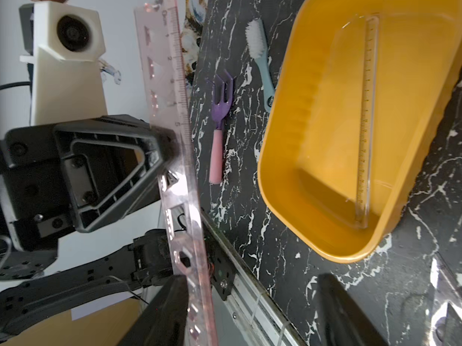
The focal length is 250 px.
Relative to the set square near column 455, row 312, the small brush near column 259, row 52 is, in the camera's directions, 16.0 cm to the left, 27.5 cm up and 21.3 cm forward.
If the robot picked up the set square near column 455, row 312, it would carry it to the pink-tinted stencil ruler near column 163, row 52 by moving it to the left in the frame.
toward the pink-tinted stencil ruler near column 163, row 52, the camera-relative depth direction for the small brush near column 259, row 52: closer
